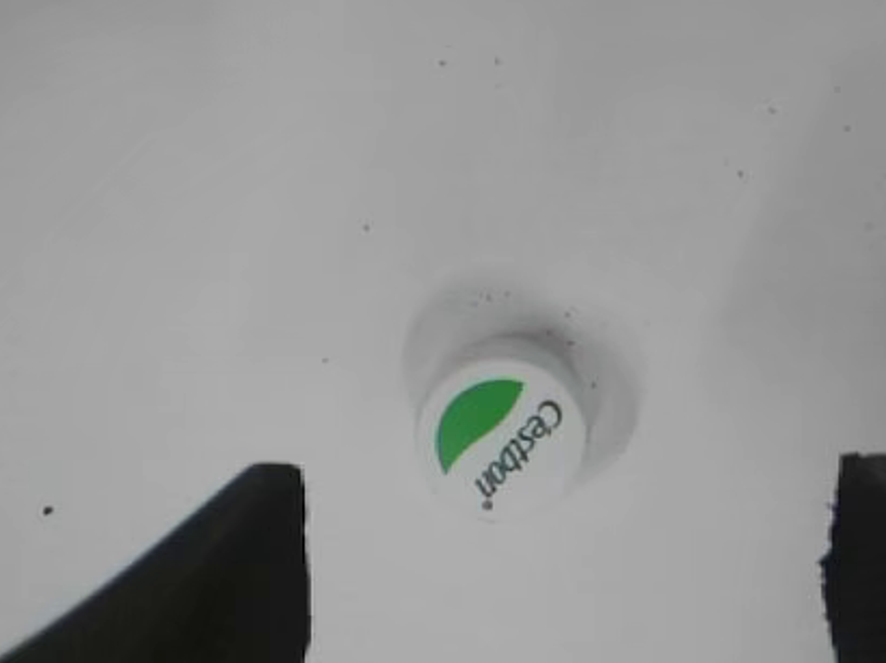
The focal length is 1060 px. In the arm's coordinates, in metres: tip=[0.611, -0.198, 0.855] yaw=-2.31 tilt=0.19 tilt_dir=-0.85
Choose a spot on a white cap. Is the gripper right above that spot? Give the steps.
White cap: at (502, 422)
Where the gripper would land: (561, 374)
Offset right in the image ≈ -0.010 m
Offset up in the image ≈ -0.008 m
Image right, in the arm's axes = (cos(yaw), sin(yaw)) = (cos(-2.31), sin(-2.31)) = (-0.674, -0.739)
Image up, in the arm's axes = (-sin(yaw), cos(yaw)) = (0.739, -0.674)
Move = offset right × image right + offset up × image up = -0.010 × (-0.674, -0.739) + (-0.008) × (0.739, -0.674) = (0.001, 0.013) m
New position = tip + move = (0.611, -0.198) + (0.001, 0.013) = (0.612, -0.185) m
Length of the move = √(0.001² + 0.013²) = 0.013 m
Lined up (within 0.02 m)? 0.013 < 0.02, so yes
